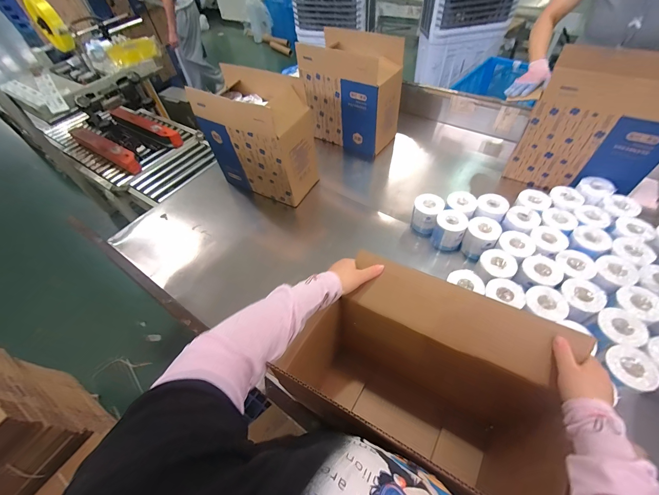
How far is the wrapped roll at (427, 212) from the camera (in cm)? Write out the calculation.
Opposite edges: (434, 194), (415, 232)
Actual span ~ 15.9 cm
Span in pixels = sqrt((434 - 415)**2 + (232 - 194)**2) = 42 px
Focal length ~ 290 px
Depth = focal length * actual span / span in pixels = 290 * 15.9 / 42 = 109.8 cm
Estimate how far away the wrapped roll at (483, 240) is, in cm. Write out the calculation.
Opposite edges: (489, 218), (473, 260)
Actual span ~ 15.6 cm
Span in pixels = sqrt((489 - 473)**2 + (260 - 218)**2) = 45 px
Depth = focal length * actual span / span in pixels = 290 * 15.6 / 45 = 100.5 cm
